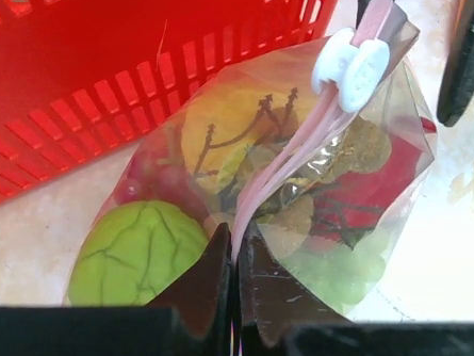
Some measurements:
* **the green fruit near (x=145, y=244) offset left or right of the gripper:** 42 millimetres to the left
* **remaining fingertip advance to the green fruit near (x=145, y=244):** 27 millimetres
